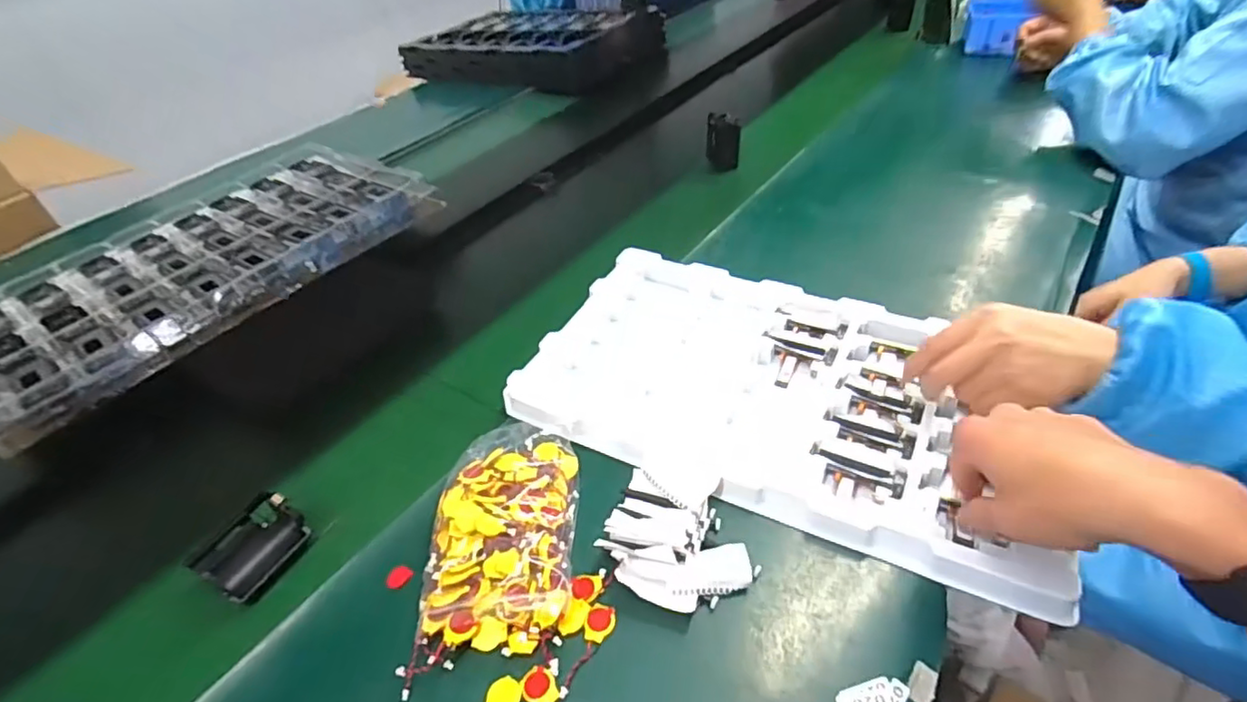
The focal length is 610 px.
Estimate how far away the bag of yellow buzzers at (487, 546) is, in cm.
43.9
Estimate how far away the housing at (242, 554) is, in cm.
45.8
